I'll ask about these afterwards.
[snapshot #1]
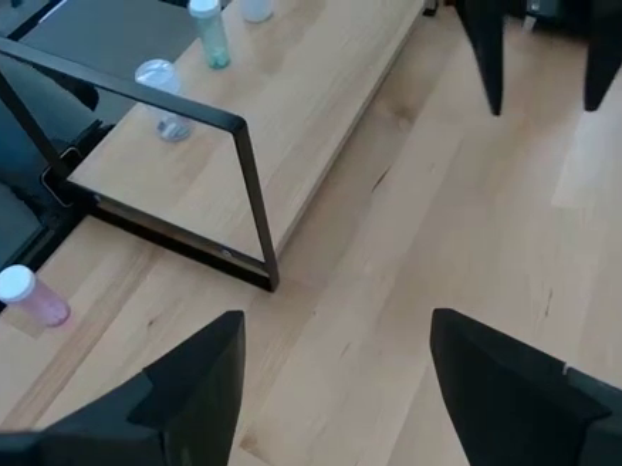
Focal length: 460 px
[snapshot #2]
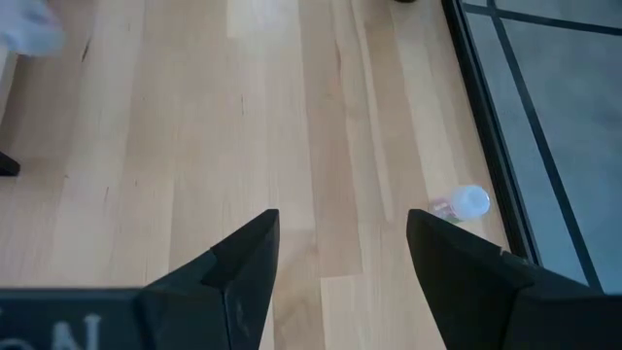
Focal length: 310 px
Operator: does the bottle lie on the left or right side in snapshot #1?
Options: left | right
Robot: left
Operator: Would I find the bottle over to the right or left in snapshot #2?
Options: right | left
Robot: right
